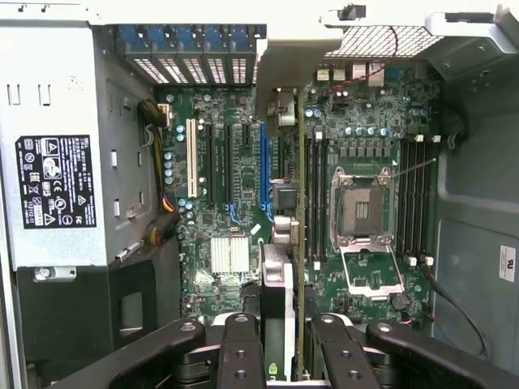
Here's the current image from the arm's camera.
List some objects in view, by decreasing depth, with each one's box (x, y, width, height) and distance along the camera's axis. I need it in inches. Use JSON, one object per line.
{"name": "black memory slot", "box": [397, 143, 12, 111], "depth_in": 15.0}
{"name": "black memory slot", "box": [305, 139, 8, 121], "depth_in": 14.9}
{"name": "metal CPU socket", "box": [341, 189, 43, 46], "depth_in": 14.9}
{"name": "black memory slot", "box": [403, 143, 11, 110], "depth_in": 14.9}
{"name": "black memory slot", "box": [310, 139, 10, 122], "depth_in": 14.8}
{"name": "black memory slot", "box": [422, 143, 13, 108], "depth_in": 14.7}
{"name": "black memory slot", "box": [409, 143, 10, 112], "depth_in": 14.7}
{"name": "black memory slot", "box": [415, 143, 12, 111], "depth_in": 14.6}
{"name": "black memory slot", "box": [319, 139, 9, 123], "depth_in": 14.6}
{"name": "green computer motherboard", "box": [157, 65, 283, 258], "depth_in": 14.3}
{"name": "black memory slot", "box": [224, 125, 10, 78], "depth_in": 14.2}
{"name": "black memory slot", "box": [205, 124, 12, 81], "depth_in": 14.2}
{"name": "black memory slot", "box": [242, 124, 9, 23], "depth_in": 14.0}
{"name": "black cable", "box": [421, 265, 70, 96], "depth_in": 11.9}

